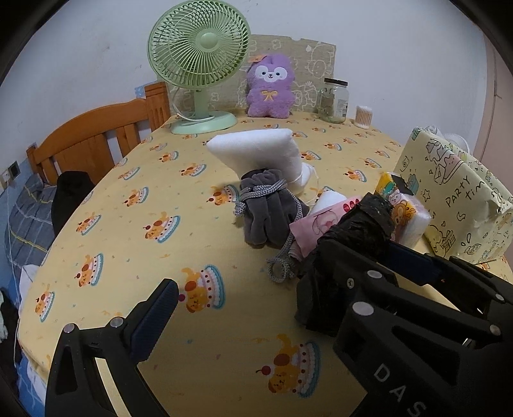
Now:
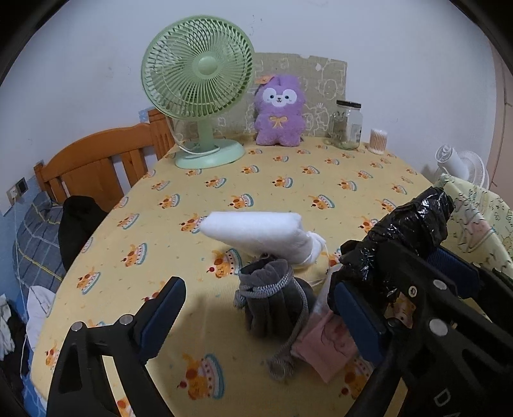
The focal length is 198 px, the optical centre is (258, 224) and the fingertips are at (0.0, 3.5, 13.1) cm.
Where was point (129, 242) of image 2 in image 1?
[130, 188]
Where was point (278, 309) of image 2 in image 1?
[275, 211]
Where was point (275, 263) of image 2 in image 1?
[272, 170]
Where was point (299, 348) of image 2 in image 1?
[297, 240]
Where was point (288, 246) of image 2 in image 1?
[282, 153]
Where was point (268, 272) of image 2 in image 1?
[266, 175]
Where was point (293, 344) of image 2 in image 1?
[292, 245]
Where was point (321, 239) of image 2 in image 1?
[310, 167]
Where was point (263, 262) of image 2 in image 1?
[261, 170]
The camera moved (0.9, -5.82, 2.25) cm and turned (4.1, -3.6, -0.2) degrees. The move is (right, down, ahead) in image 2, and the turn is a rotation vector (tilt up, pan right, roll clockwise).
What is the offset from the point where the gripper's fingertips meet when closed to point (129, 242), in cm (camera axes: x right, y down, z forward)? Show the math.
In image 1: (130, 188)
Lens distortion: too large to triangulate
Depth: about 22.5 cm
Right of the camera: about -17.4 cm
Down from the camera: about 2.4 cm
Offset = (right, down, depth) - fingertips = (-17.4, 2.4, 22.5) - (0.0, 3.5, 13.1) = (-17.4, -1.1, 9.4) cm
Between the fingers? no
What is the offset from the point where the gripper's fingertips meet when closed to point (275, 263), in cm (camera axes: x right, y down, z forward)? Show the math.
In image 1: (272, 170)
Lens distortion: small
With the camera's turn undone = (272, 170) rotated by (-4.1, 3.6, 0.2) degrees = (284, 185)
Parallax in y = 185 - 263 = -78 px
Pixels from centre = 185 - 224 = -39 px
Depth = (focal length * move down - pixels from centre * move ahead) / parallax = (198 * (-5.82) - (-39) * 2.25) / (-78) = (-1152.36 - (-87.75)) / (-78) = -1064.61 / (-78) = 13.6 cm
Right of the camera = (x - centre x) * depth / focal length = (275 - 258) * 13.6 / 198 = 1.2 cm
Down from the camera = (y - centre y) * depth / focal length = (263 - 224) * 13.6 / 198 = 2.7 cm
Offset = (right, down, depth) - fingertips = (1.2, 2.7, 13.6) - (0.0, 3.5, 13.1) = (1.2, -0.8, 0.5) cm
Between the fingers? maybe
